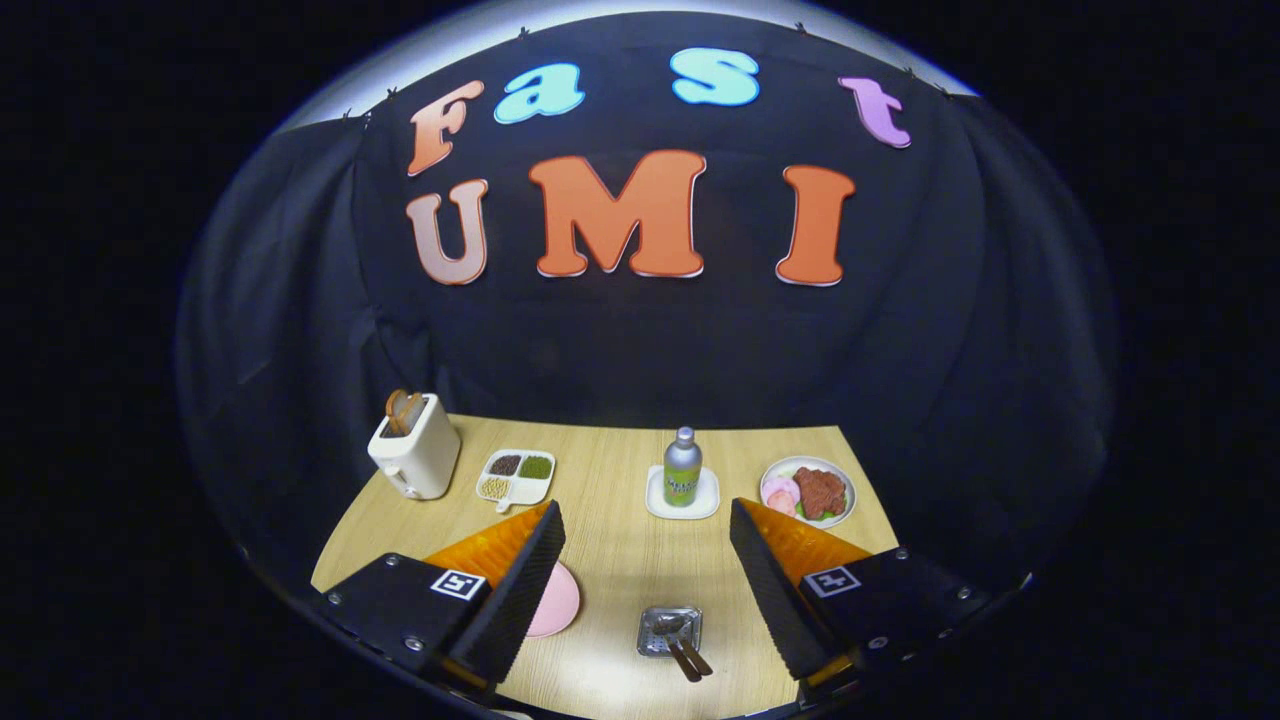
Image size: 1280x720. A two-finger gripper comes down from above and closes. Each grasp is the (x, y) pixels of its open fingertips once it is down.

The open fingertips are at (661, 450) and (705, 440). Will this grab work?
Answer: Yes

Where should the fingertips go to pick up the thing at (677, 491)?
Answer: [[663, 450], [705, 443]]

